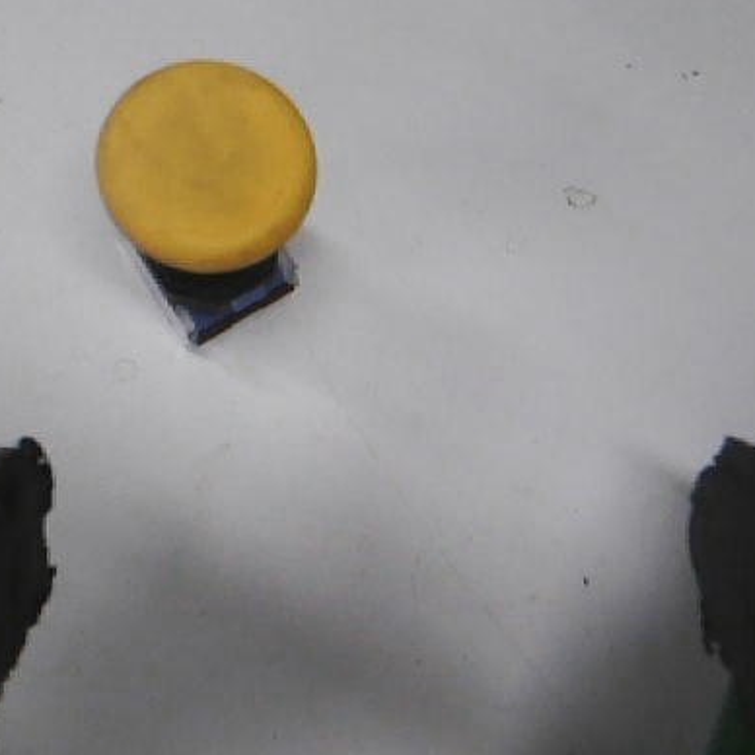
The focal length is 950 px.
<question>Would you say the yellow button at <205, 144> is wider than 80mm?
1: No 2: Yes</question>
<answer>1</answer>
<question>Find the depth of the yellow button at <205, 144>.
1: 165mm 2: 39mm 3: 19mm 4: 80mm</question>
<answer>1</answer>
